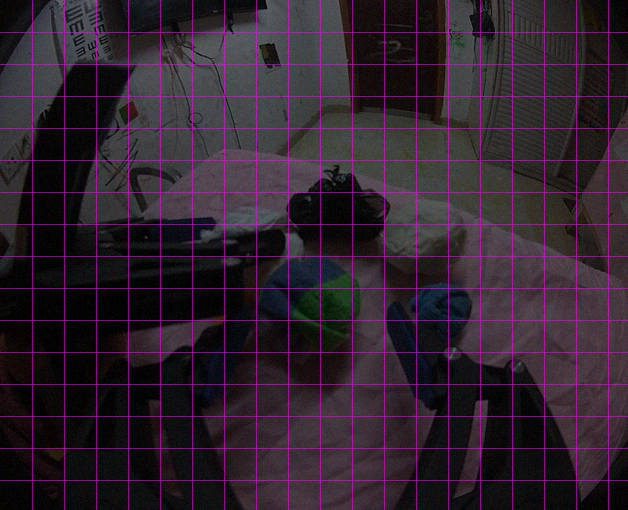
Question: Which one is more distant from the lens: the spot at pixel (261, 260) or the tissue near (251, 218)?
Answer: the tissue near (251, 218)

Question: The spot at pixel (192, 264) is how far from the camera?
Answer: 7.5 centimetres

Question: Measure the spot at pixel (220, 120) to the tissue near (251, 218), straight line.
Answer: 120.6 centimetres

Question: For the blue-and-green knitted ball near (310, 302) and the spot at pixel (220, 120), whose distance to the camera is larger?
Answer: the spot at pixel (220, 120)

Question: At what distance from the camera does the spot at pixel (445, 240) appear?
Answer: 12.6 centimetres

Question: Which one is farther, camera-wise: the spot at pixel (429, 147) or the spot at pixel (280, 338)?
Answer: the spot at pixel (429, 147)

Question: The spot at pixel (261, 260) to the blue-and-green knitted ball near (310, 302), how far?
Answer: 3.7 centimetres

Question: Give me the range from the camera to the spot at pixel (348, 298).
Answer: 11.1 centimetres

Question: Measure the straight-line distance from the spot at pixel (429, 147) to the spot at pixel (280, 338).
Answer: 191.7 centimetres

